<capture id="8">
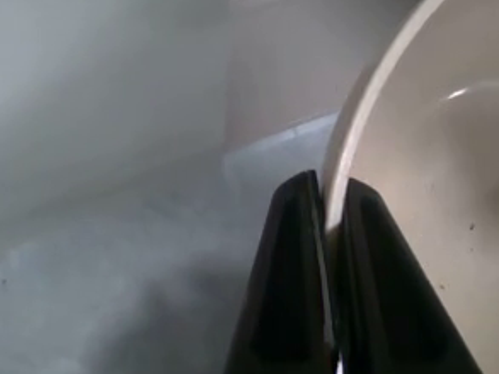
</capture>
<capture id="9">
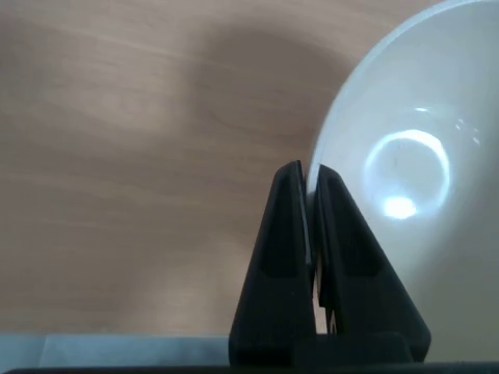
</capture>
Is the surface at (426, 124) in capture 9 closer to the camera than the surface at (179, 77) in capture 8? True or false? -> true
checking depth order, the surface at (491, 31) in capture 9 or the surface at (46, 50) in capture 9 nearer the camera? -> the surface at (491, 31) in capture 9
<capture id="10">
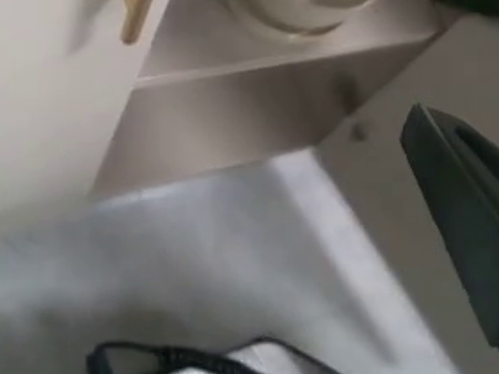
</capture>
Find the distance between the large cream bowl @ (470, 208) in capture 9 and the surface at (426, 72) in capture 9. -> about 8.2 cm
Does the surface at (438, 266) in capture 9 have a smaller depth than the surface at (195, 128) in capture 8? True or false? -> true
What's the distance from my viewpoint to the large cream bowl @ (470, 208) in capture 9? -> about 17.8 cm
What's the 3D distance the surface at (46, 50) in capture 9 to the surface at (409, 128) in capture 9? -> about 18.7 cm
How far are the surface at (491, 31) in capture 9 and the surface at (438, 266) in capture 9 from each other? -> about 11.9 cm
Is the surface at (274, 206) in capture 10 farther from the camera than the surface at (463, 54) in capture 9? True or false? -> true
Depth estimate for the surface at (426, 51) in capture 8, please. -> about 15.6 cm
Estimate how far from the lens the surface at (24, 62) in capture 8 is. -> about 28.7 cm
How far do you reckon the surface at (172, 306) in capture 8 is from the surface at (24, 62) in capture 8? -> about 45.0 cm
